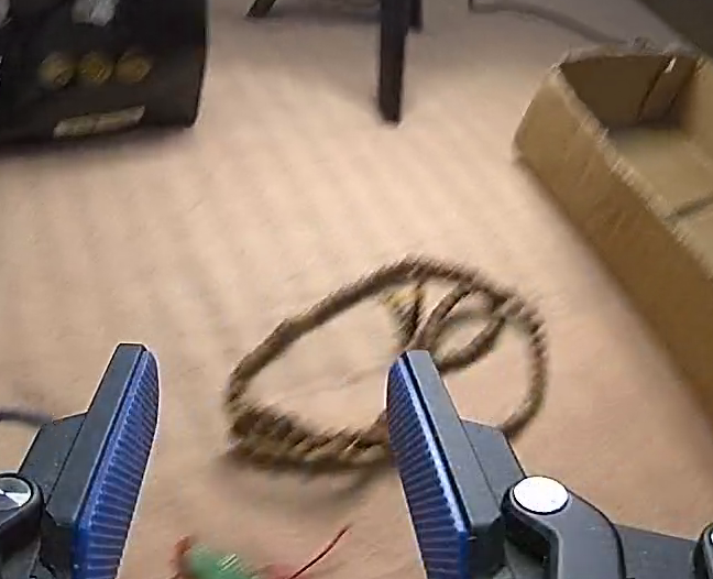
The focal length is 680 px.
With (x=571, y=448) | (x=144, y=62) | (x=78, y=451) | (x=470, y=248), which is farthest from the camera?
(x=470, y=248)

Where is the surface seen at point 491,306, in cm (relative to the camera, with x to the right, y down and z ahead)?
(6.4, 0.9, 32.0)

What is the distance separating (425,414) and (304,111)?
305 mm

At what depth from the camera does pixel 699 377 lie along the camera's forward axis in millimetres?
305

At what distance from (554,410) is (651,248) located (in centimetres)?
9.1

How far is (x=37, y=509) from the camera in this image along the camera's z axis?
76 millimetres

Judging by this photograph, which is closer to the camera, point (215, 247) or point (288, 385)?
point (288, 385)

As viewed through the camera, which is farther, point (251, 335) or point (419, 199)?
point (419, 199)

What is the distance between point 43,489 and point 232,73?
1.150ft

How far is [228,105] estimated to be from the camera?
0.370 metres

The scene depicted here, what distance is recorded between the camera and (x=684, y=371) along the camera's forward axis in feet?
1.030

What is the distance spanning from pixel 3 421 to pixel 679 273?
297 millimetres

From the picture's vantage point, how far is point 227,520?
234 mm

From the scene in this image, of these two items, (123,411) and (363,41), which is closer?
(123,411)

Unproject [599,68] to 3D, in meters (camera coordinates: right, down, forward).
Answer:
(0.150, -0.127, 0.376)

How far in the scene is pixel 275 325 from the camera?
29.0 centimetres

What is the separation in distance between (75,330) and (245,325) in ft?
0.237

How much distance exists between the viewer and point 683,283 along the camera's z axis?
29.5cm

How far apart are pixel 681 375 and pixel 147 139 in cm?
30.5

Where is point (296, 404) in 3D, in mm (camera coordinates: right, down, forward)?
(-23, 46, 269)

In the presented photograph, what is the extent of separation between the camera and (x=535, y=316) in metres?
0.315

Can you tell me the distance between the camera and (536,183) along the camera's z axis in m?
0.385

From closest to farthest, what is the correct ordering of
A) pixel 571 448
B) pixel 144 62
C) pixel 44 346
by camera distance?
pixel 44 346, pixel 571 448, pixel 144 62
